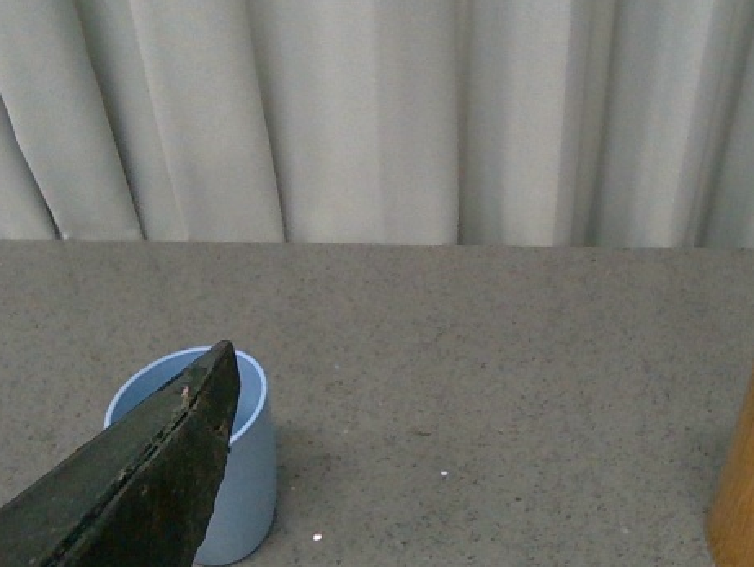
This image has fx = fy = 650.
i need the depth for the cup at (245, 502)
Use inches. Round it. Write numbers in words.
thirteen inches
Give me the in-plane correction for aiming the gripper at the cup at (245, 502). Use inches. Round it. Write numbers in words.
left: four inches, down: nine inches
